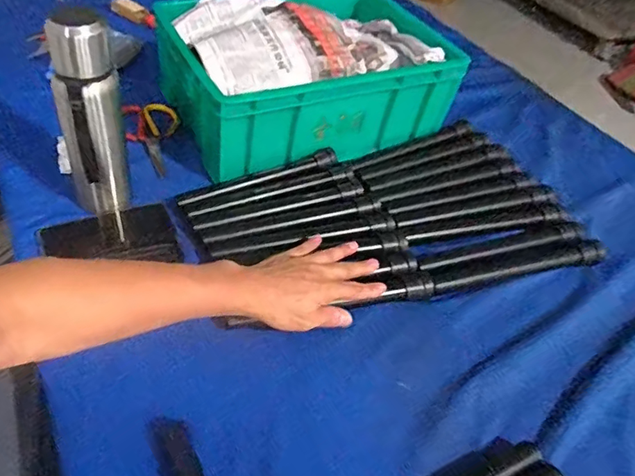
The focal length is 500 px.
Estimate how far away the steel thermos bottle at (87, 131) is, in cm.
59.0
